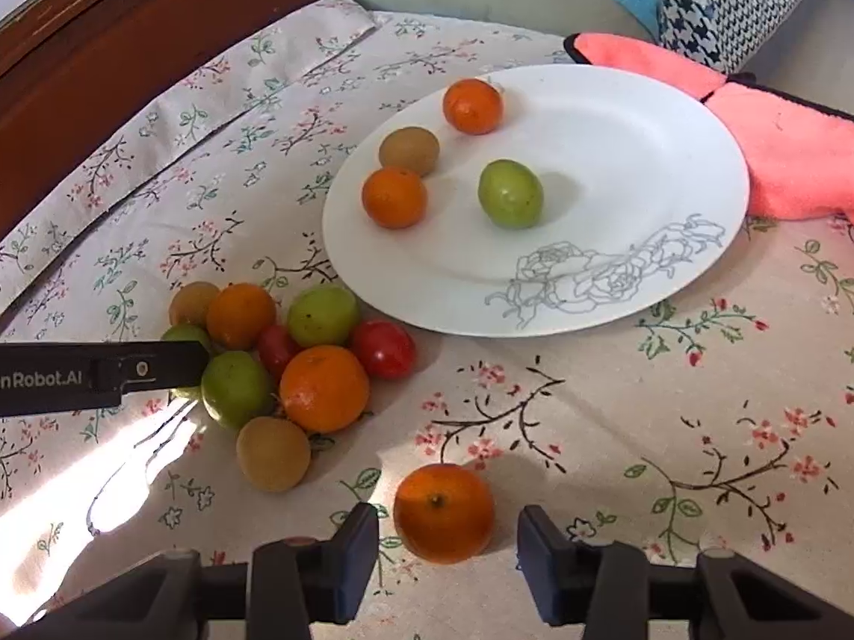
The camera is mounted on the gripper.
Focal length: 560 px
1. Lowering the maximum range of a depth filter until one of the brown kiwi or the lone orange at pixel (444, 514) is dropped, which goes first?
The brown kiwi
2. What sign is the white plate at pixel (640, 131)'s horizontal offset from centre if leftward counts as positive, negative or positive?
Negative
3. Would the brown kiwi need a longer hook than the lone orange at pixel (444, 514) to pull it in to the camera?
Yes
